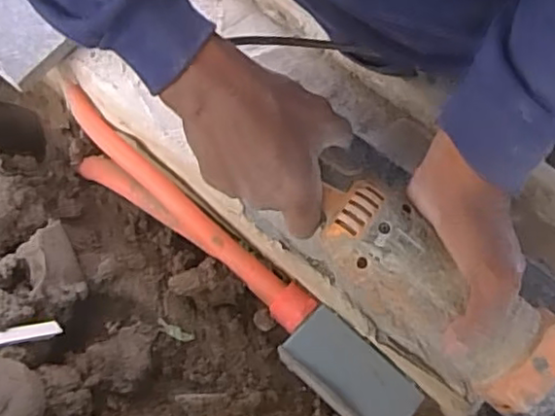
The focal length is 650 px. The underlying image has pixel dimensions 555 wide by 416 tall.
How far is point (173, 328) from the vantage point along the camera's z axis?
613 mm

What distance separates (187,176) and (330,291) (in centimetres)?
16.1

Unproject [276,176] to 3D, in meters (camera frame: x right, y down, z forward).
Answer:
(-0.001, -0.020, 0.414)

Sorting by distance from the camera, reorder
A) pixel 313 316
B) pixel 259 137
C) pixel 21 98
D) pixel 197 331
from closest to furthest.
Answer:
pixel 259 137 < pixel 313 316 < pixel 197 331 < pixel 21 98

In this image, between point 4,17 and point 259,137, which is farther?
point 4,17

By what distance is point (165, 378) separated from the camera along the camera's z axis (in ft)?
2.00

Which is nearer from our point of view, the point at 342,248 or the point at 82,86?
the point at 342,248

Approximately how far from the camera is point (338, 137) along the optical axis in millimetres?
438

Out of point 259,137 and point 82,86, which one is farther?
point 82,86

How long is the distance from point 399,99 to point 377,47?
0.12 m

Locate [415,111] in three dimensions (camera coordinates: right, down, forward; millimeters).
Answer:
(120, -84, 566)

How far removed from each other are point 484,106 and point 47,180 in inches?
17.48

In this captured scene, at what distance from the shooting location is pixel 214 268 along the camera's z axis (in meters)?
0.60

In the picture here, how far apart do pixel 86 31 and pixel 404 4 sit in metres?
0.18

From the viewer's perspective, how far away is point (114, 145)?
1.943 feet

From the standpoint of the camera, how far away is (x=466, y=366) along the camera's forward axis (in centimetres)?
42.9

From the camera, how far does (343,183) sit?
44.3 centimetres

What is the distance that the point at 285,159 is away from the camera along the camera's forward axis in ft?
1.34

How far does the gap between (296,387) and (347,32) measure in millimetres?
319

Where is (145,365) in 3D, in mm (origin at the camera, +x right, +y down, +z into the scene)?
(-123, 147, 602)

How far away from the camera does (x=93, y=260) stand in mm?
624

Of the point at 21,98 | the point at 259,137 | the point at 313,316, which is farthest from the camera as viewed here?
the point at 21,98

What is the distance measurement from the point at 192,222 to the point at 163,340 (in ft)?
0.41
